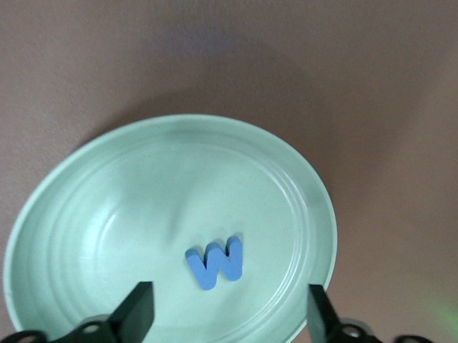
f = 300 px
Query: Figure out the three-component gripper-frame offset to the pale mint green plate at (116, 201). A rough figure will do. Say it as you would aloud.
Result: Left: three inches, up: two inches, forward: one inch.
